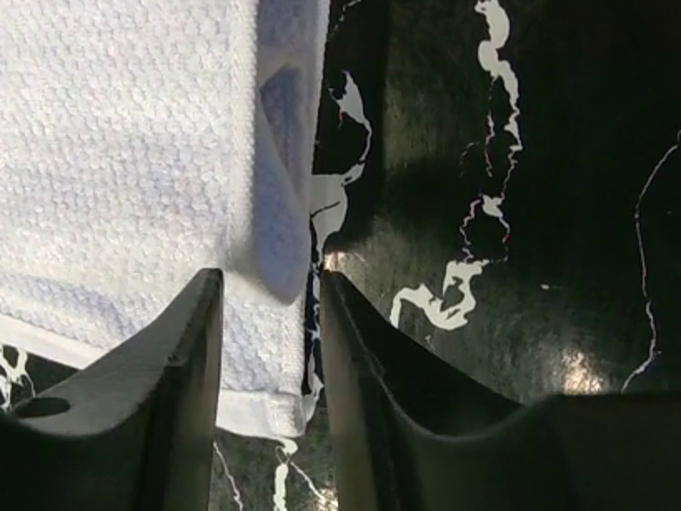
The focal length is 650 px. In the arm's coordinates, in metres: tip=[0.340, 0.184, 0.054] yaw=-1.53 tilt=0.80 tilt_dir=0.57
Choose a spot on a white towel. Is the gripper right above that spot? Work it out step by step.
White towel: pixel (25, 119)
Spot straight below the gripper: (288, 275)
Gap right in the picture ≈ -0.073 m
Gap up in the picture ≈ 0.036 m
Picture right, in the arm's axes = (cos(yaw), sin(yaw)) = (cos(-1.53), sin(-1.53)) = (0.041, -0.999)
Picture up, in the arm's axes = (-sin(yaw), cos(yaw)) = (0.999, 0.041)
Move = gap right × picture right + gap up × picture up = -0.073 × (0.041, -0.999) + 0.036 × (0.999, 0.041) = (0.033, 0.074) m
New position = tip + move = (0.340, 0.184) + (0.033, 0.074) = (0.373, 0.258) m
Distance to move = √(0.033² + 0.074²) = 0.081 m
Lined up (within 0.02 m)? 0.081 ≥ 0.02, so no
